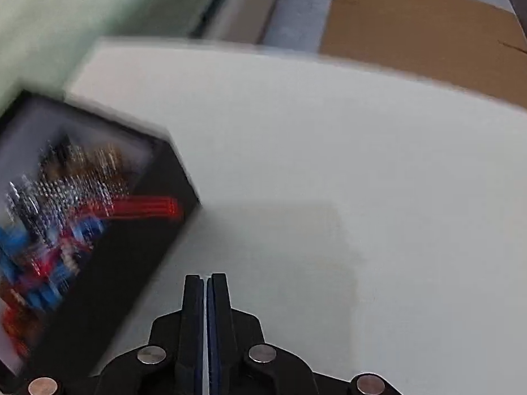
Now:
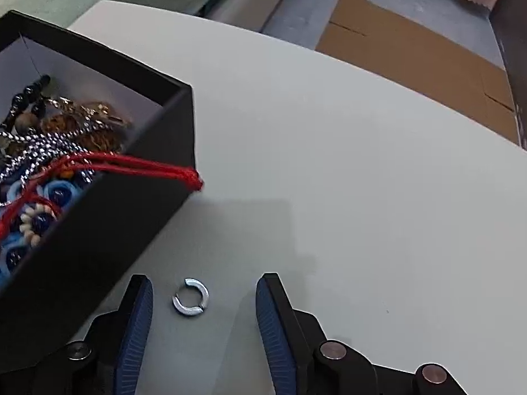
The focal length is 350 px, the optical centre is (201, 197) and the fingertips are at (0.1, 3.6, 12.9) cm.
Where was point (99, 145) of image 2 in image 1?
[116, 184]
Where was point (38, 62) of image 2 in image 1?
[54, 123]
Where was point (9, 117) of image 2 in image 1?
[38, 171]
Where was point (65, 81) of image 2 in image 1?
[79, 133]
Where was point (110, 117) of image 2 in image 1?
[120, 159]
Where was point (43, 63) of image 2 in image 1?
[58, 122]
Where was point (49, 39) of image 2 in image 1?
[57, 109]
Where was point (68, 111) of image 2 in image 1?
[86, 157]
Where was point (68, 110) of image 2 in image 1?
[85, 156]
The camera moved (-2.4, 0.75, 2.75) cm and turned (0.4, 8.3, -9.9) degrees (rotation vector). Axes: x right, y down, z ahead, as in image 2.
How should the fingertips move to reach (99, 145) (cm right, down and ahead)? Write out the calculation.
Match in image 1: (116, 184)
Lens distortion: small
With the camera's turn undone = (116, 184) rotated by (-0.4, -8.3, 9.9) degrees = (64, 166)
Parallax in x = 64 - 99 = -35 px
Pixels from centre = 64 - 201 = -137 px
Depth = (focal length * move right - pixels from centre * move ahead) / parallax = (350 * (-2.4) - (-137) * 2.75) / (-35) = (-840 - (-376.75)) / (-35) = -463.25 / (-35) = 13.2 cm
Right of the camera ≈ -4.0 cm
Down from the camera ≈ -2.0 cm
From the fingertips = (right, down, depth) - fingertips = (-4.0, -2.0, 13.2) - (0.1, 3.6, 12.9) = (-4.1, -5.6, 0.3) cm
Between the fingers? no
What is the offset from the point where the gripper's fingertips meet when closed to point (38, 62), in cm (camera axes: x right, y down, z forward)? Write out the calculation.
Match in image 1: (54, 123)
Lens distortion: too large to triangulate
Estimated depth ≈ 15.8 cm
Right of the camera ≈ -8.5 cm
Down from the camera ≈ -7.0 cm
From the fingertips = (right, down, depth) - fingertips = (-8.5, -7.0, 15.8) - (0.1, 3.6, 12.9) = (-8.6, -10.6, 2.9) cm
Between the fingers? no
